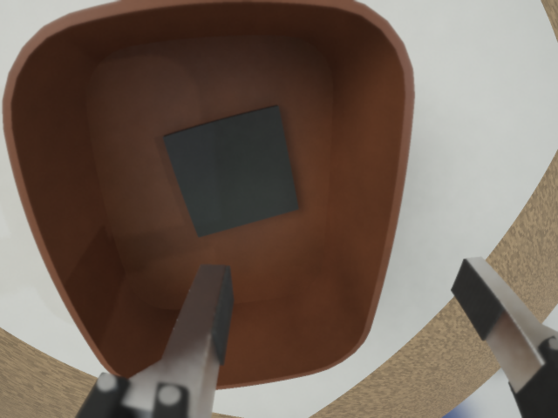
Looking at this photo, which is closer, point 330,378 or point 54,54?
point 54,54

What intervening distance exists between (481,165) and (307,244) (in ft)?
0.503

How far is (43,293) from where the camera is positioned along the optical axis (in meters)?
0.152

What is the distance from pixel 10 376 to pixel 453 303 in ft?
9.147

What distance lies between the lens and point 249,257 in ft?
0.559

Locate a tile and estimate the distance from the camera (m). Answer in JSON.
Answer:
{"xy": [234, 170], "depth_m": 0.140}

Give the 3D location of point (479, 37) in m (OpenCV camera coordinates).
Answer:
(0.139, -0.119, 0.141)

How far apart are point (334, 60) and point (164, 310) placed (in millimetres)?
179

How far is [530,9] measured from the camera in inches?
5.29

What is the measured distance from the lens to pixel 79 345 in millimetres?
178

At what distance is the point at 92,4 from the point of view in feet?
0.310

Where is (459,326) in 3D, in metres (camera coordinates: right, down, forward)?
(1.248, 0.809, 1.603)

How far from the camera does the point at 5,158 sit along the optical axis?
11.2cm

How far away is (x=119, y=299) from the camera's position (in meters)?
0.140

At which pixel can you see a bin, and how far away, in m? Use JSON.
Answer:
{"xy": [131, 199], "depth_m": 0.139}

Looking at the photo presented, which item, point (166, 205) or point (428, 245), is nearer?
point (166, 205)

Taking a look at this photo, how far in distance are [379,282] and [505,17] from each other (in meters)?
0.220

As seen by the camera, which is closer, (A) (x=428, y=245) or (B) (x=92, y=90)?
(B) (x=92, y=90)

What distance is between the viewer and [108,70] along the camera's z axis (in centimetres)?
10.9
